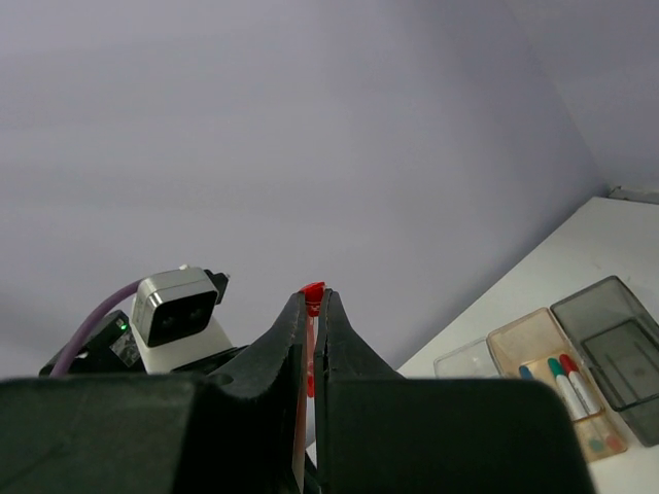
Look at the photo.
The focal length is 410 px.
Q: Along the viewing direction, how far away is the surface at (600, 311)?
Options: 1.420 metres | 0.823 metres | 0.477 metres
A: 0.477 metres
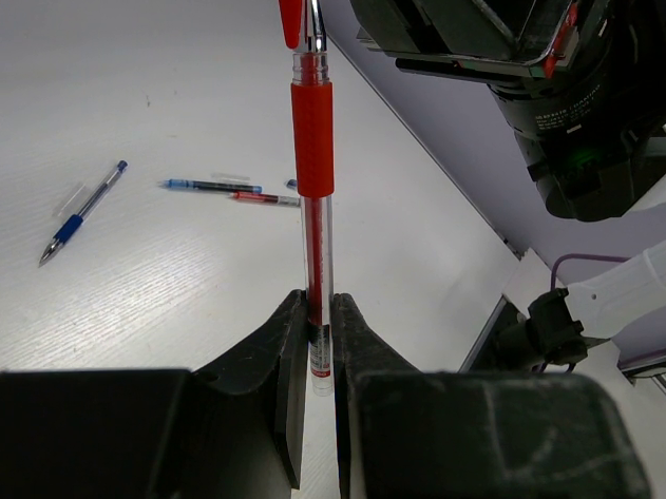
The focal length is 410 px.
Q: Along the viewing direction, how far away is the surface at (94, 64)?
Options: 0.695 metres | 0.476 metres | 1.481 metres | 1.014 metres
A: 0.476 metres
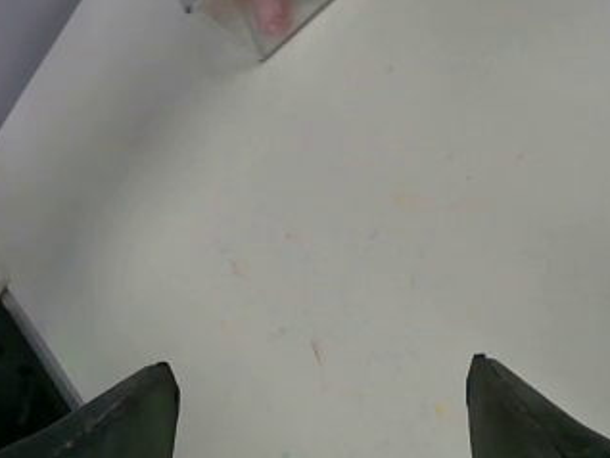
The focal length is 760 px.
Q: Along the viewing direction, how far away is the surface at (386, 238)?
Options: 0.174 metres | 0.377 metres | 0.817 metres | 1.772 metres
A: 0.377 metres
